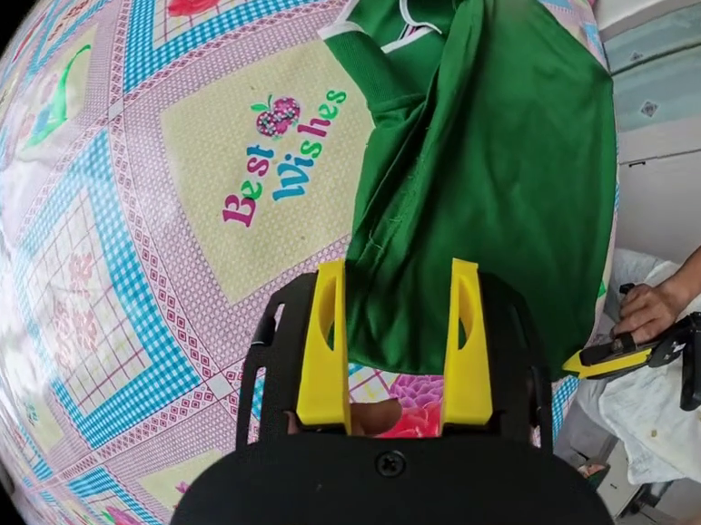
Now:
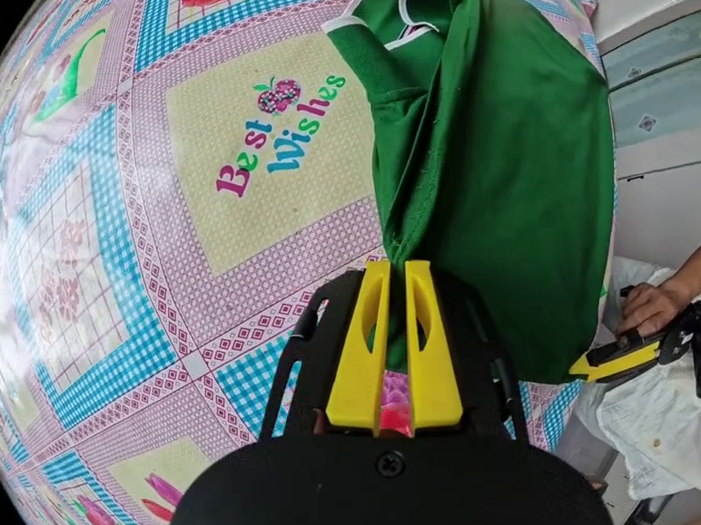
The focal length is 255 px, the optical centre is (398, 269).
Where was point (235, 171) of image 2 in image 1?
[240, 201]
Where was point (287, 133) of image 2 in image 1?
[289, 158]
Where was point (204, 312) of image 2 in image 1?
[224, 338]
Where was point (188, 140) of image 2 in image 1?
[188, 169]
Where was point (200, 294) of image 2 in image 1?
[218, 322]
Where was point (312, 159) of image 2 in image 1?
[317, 184]
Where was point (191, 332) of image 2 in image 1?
[213, 357]
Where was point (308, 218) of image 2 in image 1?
[317, 245]
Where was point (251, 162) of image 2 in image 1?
[256, 191]
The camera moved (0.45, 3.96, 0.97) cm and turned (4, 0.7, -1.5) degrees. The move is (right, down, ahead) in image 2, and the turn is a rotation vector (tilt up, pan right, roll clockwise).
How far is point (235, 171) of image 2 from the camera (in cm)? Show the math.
Match in image 1: (240, 201)
Lens distortion: too large to triangulate
Depth by eye ≈ 20.7 cm
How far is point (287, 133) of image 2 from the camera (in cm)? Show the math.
Match in image 1: (289, 158)
Lens distortion: too large to triangulate
Depth by eye ≈ 22.0 cm
